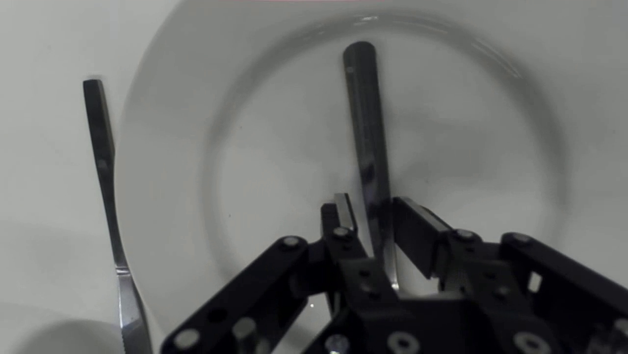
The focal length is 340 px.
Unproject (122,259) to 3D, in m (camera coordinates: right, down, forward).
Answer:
(-0.114, 0.051, 0.205)

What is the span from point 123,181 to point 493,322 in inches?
6.98

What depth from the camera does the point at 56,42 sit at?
0.639 feet

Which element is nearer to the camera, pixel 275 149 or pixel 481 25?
pixel 481 25

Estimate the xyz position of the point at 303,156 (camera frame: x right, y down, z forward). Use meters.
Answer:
(-0.003, -0.011, 0.178)

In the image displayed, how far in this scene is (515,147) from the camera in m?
0.16

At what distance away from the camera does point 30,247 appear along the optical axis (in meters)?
0.21

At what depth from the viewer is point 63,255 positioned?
21.1cm

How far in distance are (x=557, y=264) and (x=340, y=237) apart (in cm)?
6.8

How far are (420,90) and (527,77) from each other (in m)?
0.05

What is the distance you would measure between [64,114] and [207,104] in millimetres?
93

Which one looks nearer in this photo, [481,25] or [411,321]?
[411,321]

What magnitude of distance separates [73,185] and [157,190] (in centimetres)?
6.4

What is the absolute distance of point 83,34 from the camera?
19.2 cm

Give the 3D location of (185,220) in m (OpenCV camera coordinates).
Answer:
(-0.069, 0.024, 0.187)

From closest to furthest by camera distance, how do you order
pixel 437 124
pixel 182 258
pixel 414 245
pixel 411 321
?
pixel 411 321 → pixel 414 245 → pixel 437 124 → pixel 182 258

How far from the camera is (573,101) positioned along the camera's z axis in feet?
0.49

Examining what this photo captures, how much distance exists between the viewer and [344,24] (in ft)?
0.54

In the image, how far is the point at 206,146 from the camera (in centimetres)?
18.3

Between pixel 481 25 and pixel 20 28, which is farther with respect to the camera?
pixel 20 28

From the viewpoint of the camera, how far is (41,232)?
0.21 meters

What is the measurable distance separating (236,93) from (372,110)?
71 mm

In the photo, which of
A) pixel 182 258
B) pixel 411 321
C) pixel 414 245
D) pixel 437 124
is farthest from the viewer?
pixel 182 258
